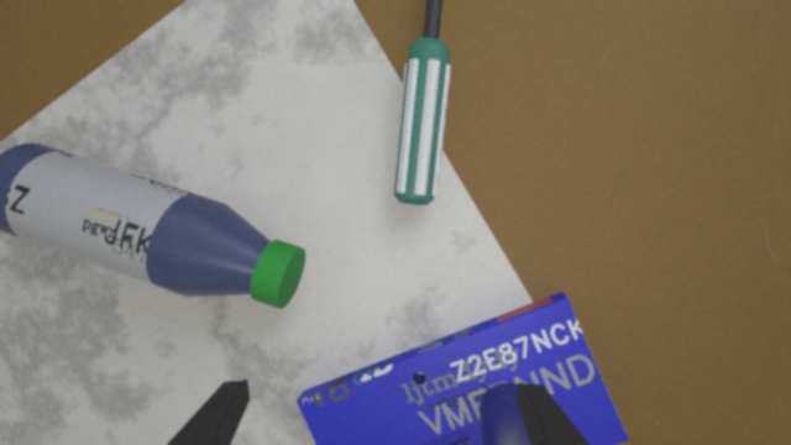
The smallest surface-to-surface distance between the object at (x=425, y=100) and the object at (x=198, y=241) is 49 millimeters.
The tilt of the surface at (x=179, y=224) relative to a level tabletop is 34°.
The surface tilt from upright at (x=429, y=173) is 39°.
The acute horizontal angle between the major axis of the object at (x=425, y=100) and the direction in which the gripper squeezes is 85°.
